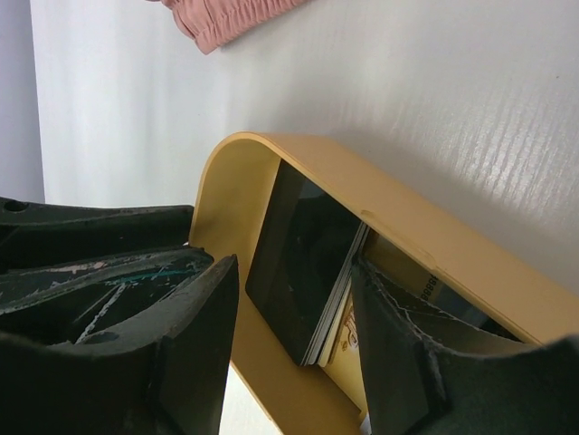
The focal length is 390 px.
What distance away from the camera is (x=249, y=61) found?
0.20m

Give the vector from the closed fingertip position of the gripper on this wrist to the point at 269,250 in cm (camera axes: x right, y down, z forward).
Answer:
(-1.1, -0.2, 3.5)

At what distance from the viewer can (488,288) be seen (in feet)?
0.31

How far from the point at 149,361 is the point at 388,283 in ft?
0.23

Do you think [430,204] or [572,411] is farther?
[430,204]

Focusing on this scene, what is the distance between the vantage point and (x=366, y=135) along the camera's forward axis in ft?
0.51

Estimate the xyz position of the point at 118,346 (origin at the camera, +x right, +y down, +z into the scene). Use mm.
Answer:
(-29, 22, 66)

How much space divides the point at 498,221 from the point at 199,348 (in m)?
0.10

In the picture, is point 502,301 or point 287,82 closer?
point 502,301

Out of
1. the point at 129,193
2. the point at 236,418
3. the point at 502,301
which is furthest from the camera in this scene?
the point at 129,193

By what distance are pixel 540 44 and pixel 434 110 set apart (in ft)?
0.12

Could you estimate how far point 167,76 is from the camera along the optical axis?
0.28 metres

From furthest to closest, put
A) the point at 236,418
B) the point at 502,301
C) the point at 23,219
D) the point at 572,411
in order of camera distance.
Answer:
1. the point at 236,418
2. the point at 23,219
3. the point at 502,301
4. the point at 572,411

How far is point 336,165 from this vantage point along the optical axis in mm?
136

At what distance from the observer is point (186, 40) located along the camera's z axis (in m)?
0.25

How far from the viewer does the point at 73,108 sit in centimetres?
45.3

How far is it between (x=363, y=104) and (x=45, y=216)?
14.3cm

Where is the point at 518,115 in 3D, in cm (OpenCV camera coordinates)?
(6.8, -3.0, 11.4)

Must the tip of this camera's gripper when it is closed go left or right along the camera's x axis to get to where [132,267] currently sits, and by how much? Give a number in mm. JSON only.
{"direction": "left", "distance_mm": 64}

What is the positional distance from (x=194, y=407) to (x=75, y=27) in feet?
1.48

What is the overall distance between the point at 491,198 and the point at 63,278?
15.6 cm

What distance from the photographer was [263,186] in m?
0.18

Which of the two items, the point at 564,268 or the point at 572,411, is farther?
the point at 564,268

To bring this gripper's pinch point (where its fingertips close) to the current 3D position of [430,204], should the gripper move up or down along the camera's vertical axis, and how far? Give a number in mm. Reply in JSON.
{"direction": "up", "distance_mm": 22}

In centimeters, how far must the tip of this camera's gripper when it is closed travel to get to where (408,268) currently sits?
4.2

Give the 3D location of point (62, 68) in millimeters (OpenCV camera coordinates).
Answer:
(-268, -176, 465)

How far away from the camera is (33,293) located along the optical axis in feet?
0.47
